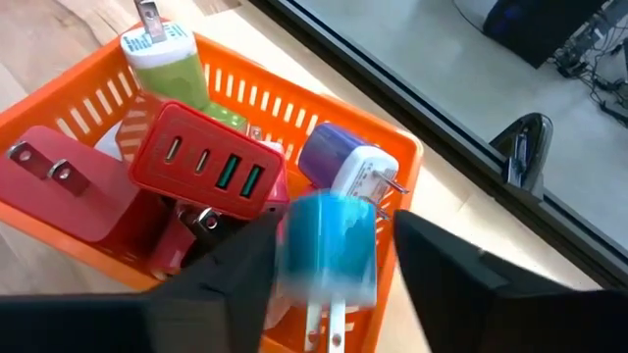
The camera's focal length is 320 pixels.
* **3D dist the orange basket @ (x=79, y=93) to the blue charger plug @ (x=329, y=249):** 12.4 cm
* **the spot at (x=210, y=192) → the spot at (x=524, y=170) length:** 20.9 cm
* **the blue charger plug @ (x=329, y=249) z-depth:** 10.7 cm
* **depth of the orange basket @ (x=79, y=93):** 13.5 cm
